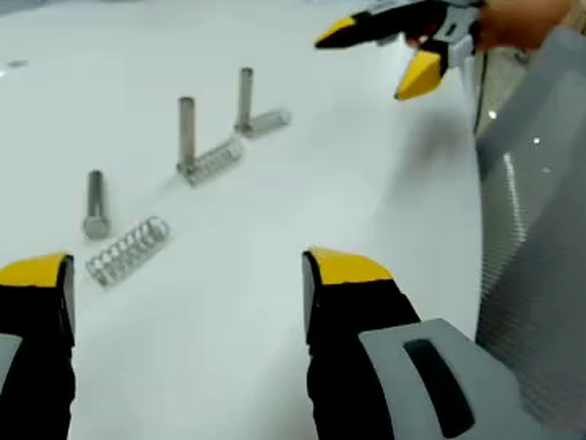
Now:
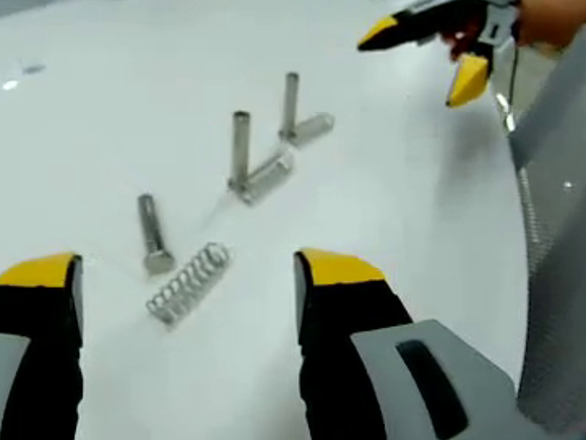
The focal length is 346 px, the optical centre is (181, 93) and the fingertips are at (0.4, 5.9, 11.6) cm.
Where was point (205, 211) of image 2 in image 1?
[152, 190]
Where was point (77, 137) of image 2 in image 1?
[49, 123]
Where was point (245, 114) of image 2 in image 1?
[190, 99]
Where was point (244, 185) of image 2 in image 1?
[190, 168]
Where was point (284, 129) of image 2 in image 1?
[240, 122]
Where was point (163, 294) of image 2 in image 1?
[101, 258]
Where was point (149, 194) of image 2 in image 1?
[99, 171]
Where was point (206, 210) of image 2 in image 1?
[153, 188]
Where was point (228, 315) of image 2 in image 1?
[169, 285]
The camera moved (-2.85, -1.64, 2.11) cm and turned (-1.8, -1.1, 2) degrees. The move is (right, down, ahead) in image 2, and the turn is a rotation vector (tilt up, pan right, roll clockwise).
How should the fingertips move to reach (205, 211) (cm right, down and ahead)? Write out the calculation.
Same point in image 1: (152, 190)
Lens distortion: small
Without the rotation = (152, 190) rotated by (1.8, 1.1, -2) degrees = (162, 179)
Parallax in x = 162 - 205 = -43 px
Pixels from centre = 162 - 181 = -19 px
Depth = (focal length · move right - pixels from centre · move ahead) / parallax = (346 · (-2.85) - (-19) · 2.11) / (-43) = (-986.1 - (-40.09)) / (-43) = -946.01 / (-43) = 22.0 cm
Right of the camera ≈ 1.6 cm
Down from the camera ≈ 7.8 cm
From the fingertips = (right, down, depth) - fingertips = (1.6, 7.8, 22.0) - (0.4, 5.9, 11.6) = (1.2, 1.9, 10.4) cm
If I closed now, would that point be between the fingertips? no
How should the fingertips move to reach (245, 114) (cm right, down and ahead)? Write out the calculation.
Same point in image 1: (190, 99)
Lens distortion: small
Without the rotation = (190, 99) rotated by (1.8, 1.1, -2) degrees = (197, 88)
Parallax in x = 197 - 245 = -48 px
Pixels from centre = 197 - 181 = 16 px
Depth = (focal length · move right - pixels from centre · move ahead) / parallax = (346 · (-2.85) - 16 · 2.11) / (-48) = (-986.1 - 33.76) / (-48) = -1019.86 / (-48) = 21.2 cm
Right of the camera = (x - centre x) · depth / focal length = (245 - 181) · 21.2 / 346 = 3.9 cm
Down from the camera = (y - centre y) · depth / focal length = (114 - 93) · 21.2 / 346 = 1.3 cm
From the fingertips = (right, down, depth) - fingertips = (3.9, 1.3, 21.2) - (0.4, 5.9, 11.6) = (3.5, -4.6, 9.6) cm
If I closed now, would that point be between the fingertips? no
